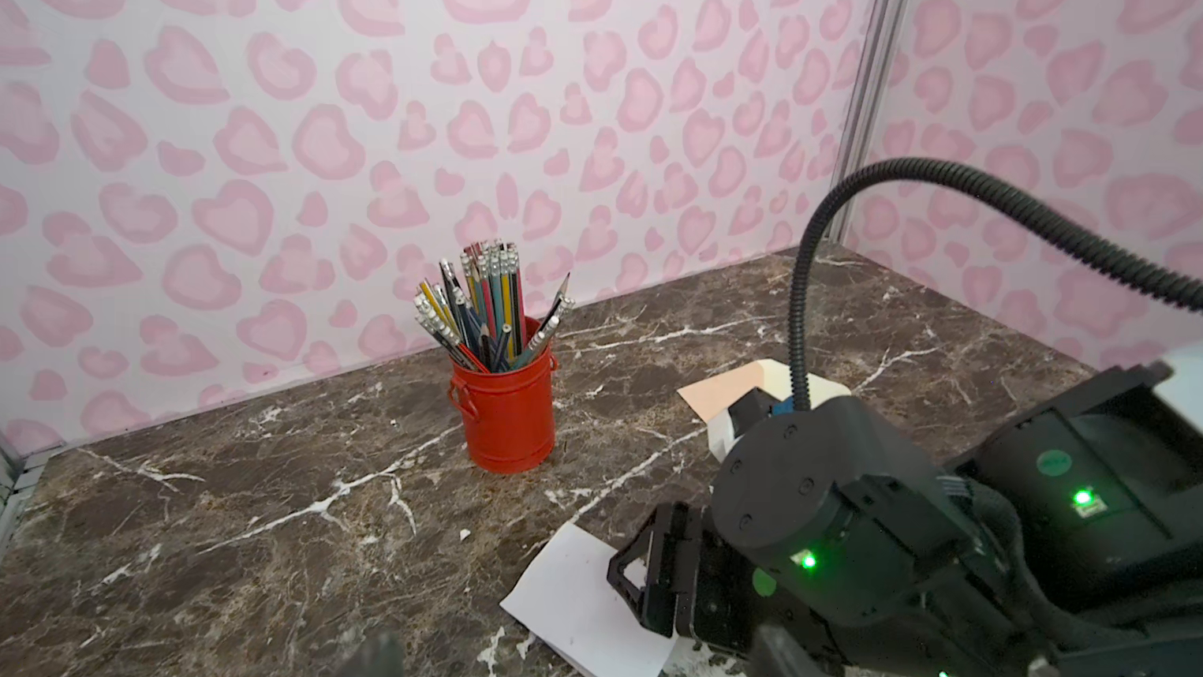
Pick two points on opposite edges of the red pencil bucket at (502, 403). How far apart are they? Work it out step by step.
Actual size ≈ 8.4 cm
Edges: (463, 424), (552, 403)
Size in the image = sqrt((552 - 463)^2 + (424 - 403)^2) = 91 px
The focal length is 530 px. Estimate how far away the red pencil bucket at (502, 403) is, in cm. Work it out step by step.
Distance = focal length * actual size / size in the image = 530 * 8.4 / 91 = 48.9 cm
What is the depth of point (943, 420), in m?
0.561
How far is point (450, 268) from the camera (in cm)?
47.4
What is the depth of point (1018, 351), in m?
0.656
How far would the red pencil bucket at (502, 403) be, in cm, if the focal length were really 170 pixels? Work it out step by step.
Distance = focal length * actual size / size in the image = 170 * 8.4 / 91 = 15.7 cm
